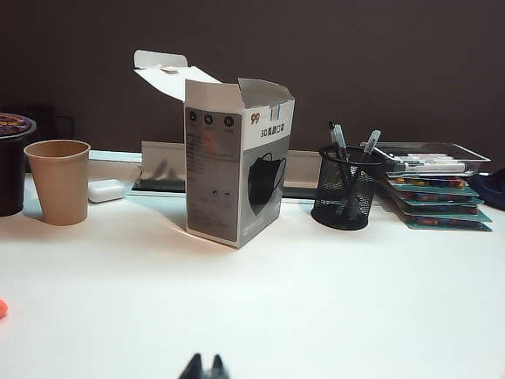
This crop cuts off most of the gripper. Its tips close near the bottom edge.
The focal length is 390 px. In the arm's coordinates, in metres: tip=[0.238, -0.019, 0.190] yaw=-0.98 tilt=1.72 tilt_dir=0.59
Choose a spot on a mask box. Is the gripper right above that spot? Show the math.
Mask box: at (237, 157)
Spot straight below the gripper: below the picture
Gap right in the picture ≈ 0.000 m
Gap up in the picture ≈ 0.356 m
Picture right, in the arm's axes = (cos(yaw), sin(yaw)) = (cos(-0.98), sin(-0.98)) = (0.557, -0.830)
Picture up, in the arm's axes = (-sin(yaw), cos(yaw)) = (0.830, 0.557)
Move = gap right × picture right + gap up × picture up = 0.000 × (0.557, -0.830) + 0.356 × (0.830, 0.557) = (0.295, 0.198) m
New position = tip + move = (0.238, -0.019) + (0.295, 0.198) = (0.533, 0.179) m
Length of the move = √(0.295² + 0.198²) = 0.355 m
Lined up (within 0.02 m)? 0.355 ≥ 0.02, so no
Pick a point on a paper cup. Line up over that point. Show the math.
Paper cup: at (58, 179)
Spot straight below the gripper: below the picture
Gap right in the picture ≈ -0.213 m
Gap up in the picture ≈ 0.384 m
Picture right, in the arm's axes = (cos(yaw), sin(yaw)) = (cos(-0.98), sin(-0.98)) = (0.557, -0.830)
Picture up, in the arm's axes = (-sin(yaw), cos(yaw)) = (0.830, 0.557)
Move = gap right × picture right + gap up × picture up = -0.213 × (0.557, -0.830) + 0.384 × (0.830, 0.557) = (0.200, 0.391) m
New position = tip + move = (0.238, -0.019) + (0.200, 0.391) = (0.438, 0.372) m
Length of the move = √(0.200² + 0.391²) = 0.439 m
Lined up before the move (within 0.02 m)? 0.439 ≥ 0.02, so no
